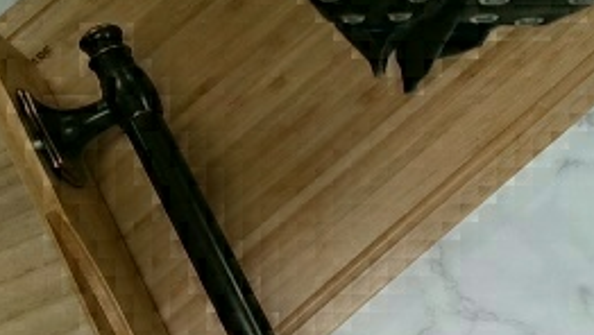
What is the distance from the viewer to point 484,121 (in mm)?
441

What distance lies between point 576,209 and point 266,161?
19.4 cm

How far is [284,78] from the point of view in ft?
1.458

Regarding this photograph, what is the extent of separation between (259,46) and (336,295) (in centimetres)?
16.4

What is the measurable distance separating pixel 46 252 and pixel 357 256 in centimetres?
18.7

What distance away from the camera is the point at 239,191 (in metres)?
0.432

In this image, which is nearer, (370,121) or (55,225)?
(55,225)

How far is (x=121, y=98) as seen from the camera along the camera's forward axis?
36.5cm

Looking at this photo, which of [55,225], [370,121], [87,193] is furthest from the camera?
[370,121]

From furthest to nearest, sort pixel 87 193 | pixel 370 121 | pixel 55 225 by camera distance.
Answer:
1. pixel 370 121
2. pixel 87 193
3. pixel 55 225

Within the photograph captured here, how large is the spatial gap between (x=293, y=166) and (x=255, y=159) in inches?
0.96

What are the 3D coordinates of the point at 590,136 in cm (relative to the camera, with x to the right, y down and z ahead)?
(18.3, -1.9, 45.0)

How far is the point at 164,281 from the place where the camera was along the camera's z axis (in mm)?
420

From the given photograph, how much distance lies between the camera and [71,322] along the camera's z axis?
404 millimetres

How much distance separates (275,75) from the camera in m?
0.445

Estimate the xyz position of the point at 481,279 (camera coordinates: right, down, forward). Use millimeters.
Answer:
(114, 69, 436)

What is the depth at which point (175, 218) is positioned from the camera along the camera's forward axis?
1.168ft

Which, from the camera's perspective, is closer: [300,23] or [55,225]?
[55,225]

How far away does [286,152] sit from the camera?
0.436 metres

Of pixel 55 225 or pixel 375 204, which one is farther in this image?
pixel 375 204

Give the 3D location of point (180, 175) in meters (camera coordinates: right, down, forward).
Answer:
(-0.060, 0.004, 0.359)

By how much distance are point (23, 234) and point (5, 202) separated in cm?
2.3

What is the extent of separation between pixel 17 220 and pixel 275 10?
20.7cm
